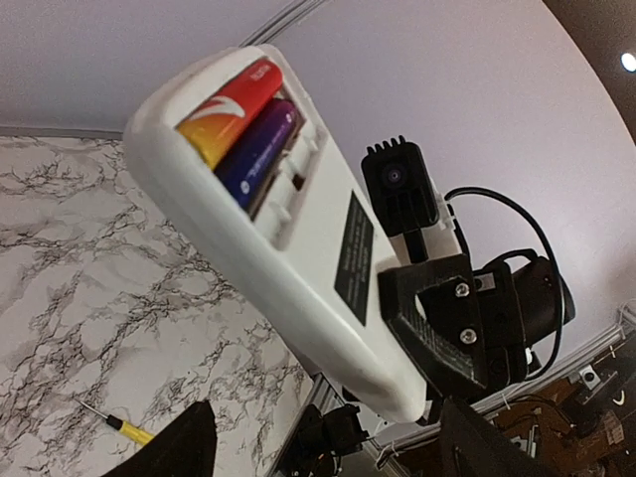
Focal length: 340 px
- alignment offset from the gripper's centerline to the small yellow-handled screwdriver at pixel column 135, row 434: 24 cm left / 26 cm down
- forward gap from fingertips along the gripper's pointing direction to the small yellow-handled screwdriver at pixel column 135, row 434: 14 cm
